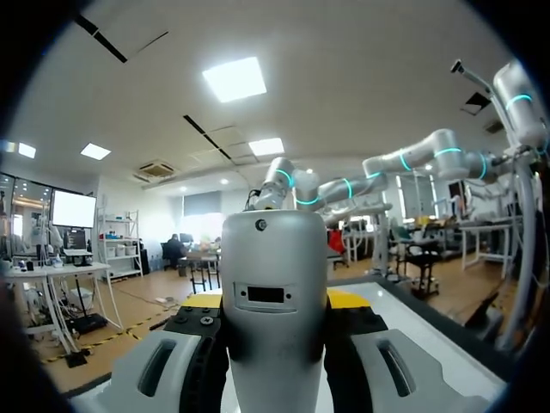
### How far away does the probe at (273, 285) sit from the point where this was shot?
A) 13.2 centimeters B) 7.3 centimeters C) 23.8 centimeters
B

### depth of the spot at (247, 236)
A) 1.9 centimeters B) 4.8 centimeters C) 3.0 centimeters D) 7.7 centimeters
D

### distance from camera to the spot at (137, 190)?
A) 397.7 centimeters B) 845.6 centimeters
A

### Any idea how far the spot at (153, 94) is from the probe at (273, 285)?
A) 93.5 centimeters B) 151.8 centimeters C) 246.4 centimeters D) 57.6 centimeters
C

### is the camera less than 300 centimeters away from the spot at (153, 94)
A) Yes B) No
A

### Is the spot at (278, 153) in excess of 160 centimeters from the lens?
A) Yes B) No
A

